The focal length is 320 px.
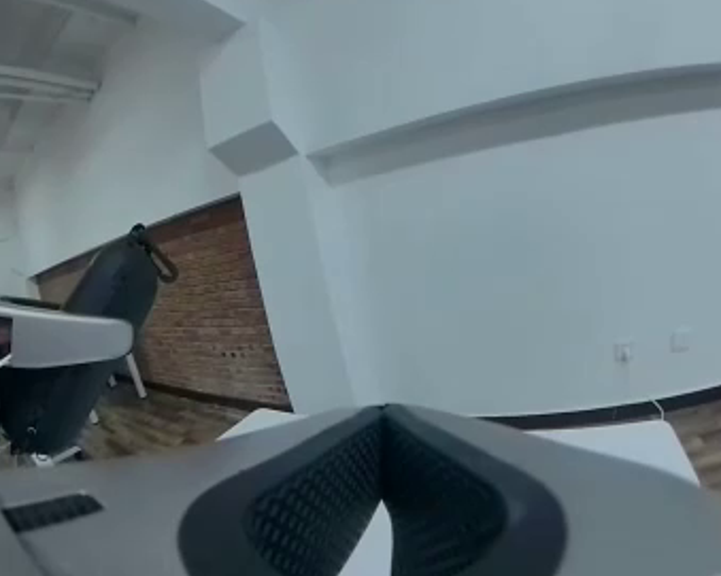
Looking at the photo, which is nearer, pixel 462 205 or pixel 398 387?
pixel 462 205

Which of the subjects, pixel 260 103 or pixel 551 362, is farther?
pixel 551 362

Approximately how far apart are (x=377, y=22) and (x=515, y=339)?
1.357m

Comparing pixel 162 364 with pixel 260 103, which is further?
pixel 162 364

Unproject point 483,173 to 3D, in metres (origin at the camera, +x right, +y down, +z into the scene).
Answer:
(0.461, -0.425, 1.092)

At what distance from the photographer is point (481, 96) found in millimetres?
903

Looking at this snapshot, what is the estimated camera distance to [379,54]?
0.978 m

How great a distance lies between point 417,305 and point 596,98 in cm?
107.7

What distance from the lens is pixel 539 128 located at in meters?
0.966

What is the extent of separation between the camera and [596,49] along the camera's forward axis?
2.314 ft

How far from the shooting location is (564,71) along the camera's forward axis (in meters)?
0.772

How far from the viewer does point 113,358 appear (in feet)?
0.594

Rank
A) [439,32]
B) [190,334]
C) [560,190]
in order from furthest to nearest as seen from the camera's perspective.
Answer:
[190,334], [560,190], [439,32]

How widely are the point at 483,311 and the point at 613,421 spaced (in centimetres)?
81.3

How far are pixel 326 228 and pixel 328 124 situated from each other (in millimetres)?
421

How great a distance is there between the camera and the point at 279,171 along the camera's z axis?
1247 mm

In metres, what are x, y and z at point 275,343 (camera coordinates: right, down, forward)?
(-0.399, 0.263, 1.511)

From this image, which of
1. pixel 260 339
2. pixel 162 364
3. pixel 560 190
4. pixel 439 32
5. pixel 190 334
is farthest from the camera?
pixel 162 364

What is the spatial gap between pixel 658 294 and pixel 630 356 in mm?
278

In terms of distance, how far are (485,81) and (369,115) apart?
43.5cm

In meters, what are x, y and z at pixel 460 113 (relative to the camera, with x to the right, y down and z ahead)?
(0.347, -0.611, 0.988)

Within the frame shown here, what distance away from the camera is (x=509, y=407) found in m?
1.320

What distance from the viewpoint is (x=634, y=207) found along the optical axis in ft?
2.983
